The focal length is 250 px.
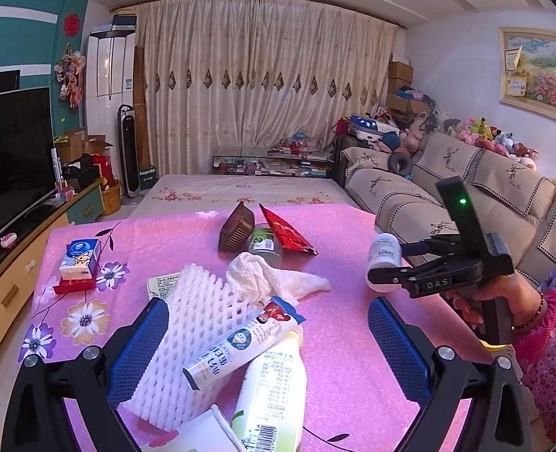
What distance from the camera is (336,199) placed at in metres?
2.090

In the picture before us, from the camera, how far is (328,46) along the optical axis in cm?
223.1

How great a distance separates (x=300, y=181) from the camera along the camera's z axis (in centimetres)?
242.7

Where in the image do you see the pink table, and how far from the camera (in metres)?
[195, 226], 0.412 metres

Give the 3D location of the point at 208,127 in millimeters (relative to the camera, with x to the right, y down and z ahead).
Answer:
(-784, -1144, 2602)

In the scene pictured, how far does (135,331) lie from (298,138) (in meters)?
2.909

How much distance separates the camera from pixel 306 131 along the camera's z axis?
2784 millimetres

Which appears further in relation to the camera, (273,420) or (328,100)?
(328,100)

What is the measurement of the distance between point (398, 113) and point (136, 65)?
291.7 centimetres

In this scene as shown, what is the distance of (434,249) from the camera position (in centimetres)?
27.4

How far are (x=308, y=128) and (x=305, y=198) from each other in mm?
1188

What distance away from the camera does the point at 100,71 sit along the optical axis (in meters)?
1.547

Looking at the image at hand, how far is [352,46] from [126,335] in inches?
125.95

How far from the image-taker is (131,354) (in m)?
0.068

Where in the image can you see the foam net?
(191, 330)

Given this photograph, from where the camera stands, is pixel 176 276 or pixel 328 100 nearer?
pixel 176 276

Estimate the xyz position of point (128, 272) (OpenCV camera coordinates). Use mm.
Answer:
(-218, 66, 308)

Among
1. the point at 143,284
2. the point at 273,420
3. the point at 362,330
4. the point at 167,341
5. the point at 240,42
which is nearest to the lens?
the point at 273,420

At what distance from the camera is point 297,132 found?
109.76 inches
